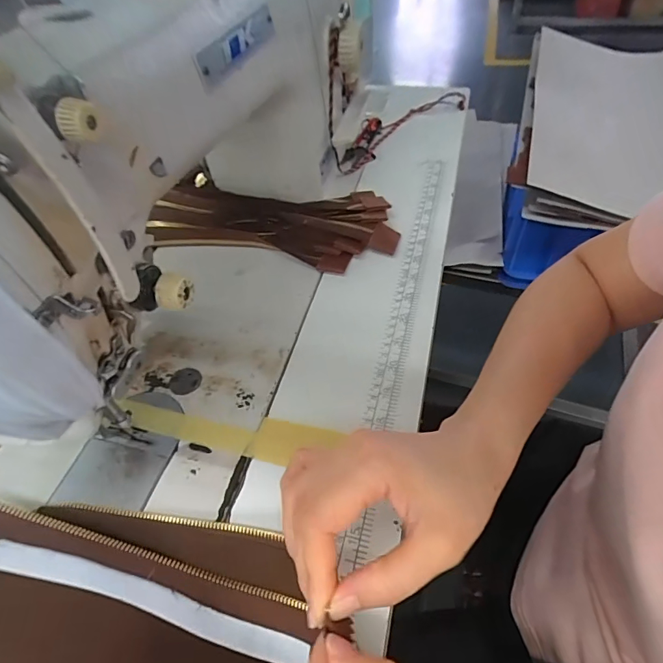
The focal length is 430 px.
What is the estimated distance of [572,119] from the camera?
86.4cm

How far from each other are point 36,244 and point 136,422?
0.178m

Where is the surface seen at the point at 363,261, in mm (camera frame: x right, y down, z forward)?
(30, -66, 401)

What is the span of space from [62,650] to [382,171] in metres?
0.493

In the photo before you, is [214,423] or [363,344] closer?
[214,423]

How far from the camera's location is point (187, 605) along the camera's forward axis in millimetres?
223

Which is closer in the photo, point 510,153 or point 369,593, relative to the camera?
point 369,593

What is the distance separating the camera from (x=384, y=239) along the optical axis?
1.347 ft

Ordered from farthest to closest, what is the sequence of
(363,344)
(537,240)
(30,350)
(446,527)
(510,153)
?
1. (510,153)
2. (537,240)
3. (363,344)
4. (446,527)
5. (30,350)

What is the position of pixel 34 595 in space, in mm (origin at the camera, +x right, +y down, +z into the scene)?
(-145, 128, 207)

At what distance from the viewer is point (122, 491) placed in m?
0.276

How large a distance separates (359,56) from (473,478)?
0.394 meters

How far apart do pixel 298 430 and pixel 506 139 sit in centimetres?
99.9

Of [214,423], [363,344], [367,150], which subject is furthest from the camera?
[367,150]

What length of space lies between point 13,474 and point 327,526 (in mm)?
244

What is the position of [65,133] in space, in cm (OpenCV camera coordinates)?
(-9.2, -6.9, 14.8)

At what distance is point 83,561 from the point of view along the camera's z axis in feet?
0.730

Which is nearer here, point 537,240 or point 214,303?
point 214,303

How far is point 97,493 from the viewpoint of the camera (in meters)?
0.279

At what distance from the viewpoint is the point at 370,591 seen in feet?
0.575

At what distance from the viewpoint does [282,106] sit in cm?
36.4

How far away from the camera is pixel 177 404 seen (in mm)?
315

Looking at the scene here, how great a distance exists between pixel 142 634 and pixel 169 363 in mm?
186
